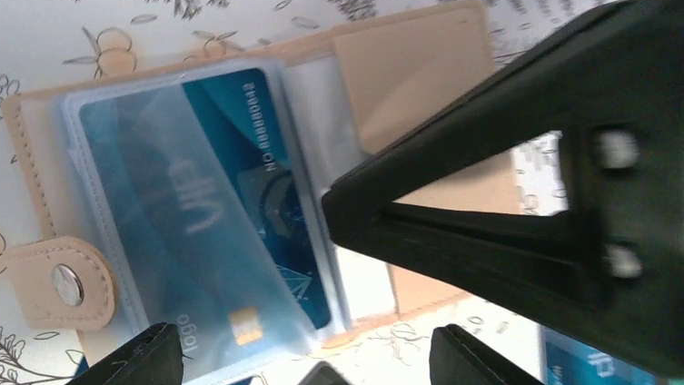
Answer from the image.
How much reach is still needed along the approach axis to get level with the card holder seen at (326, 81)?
60 mm
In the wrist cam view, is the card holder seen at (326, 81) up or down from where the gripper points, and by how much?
53 mm up
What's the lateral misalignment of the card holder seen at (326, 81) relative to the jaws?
6 mm to the right
